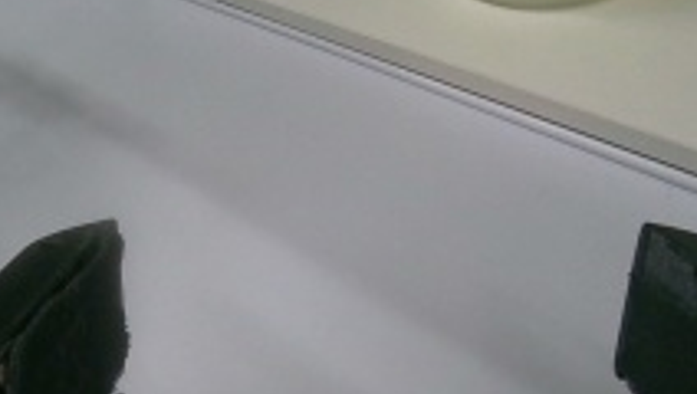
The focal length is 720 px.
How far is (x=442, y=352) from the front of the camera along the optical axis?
0.19m

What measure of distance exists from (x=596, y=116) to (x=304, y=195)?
0.311 ft

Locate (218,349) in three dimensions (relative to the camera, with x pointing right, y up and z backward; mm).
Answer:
(-38, -44, -202)

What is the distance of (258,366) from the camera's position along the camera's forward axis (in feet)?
0.64

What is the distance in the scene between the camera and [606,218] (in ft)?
0.70

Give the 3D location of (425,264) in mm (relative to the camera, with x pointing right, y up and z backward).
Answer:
(22, -20, -212)

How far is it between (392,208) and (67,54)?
19.3 cm

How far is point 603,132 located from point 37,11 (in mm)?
289

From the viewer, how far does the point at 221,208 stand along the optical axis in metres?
0.24

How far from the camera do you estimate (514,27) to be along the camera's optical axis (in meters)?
0.26

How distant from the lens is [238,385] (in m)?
0.19

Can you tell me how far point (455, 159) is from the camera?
24.1 centimetres

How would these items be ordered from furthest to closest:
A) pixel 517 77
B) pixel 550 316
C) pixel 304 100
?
pixel 304 100 > pixel 517 77 > pixel 550 316

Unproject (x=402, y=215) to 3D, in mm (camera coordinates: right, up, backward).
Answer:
(17, -6, -227)

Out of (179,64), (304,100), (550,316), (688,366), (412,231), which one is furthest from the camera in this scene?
(179,64)

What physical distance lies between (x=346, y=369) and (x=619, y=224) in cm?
8.9

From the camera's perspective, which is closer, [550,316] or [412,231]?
[550,316]

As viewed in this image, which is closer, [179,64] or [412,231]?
[412,231]

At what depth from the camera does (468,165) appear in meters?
0.24

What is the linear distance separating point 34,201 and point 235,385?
122 mm

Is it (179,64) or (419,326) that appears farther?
(179,64)

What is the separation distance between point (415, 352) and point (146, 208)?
0.11 meters

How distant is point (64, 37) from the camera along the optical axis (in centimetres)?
34.5
